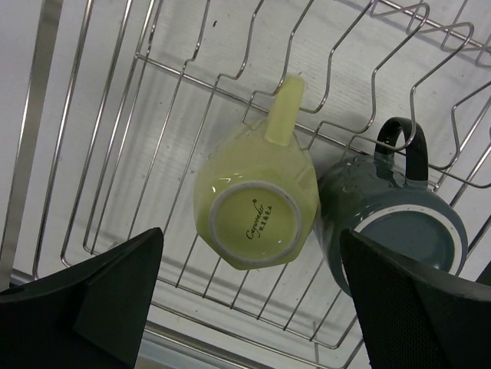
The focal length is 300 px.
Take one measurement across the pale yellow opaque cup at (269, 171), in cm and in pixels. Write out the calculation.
Real size ≈ 6.7 cm
Edges: (195, 181), (313, 166)
Apparent size = sqrt((313 - 195)^2 + (181 - 166)^2) = 119 px
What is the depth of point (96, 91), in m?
0.278
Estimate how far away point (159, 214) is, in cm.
30.8
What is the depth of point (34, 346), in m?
0.063
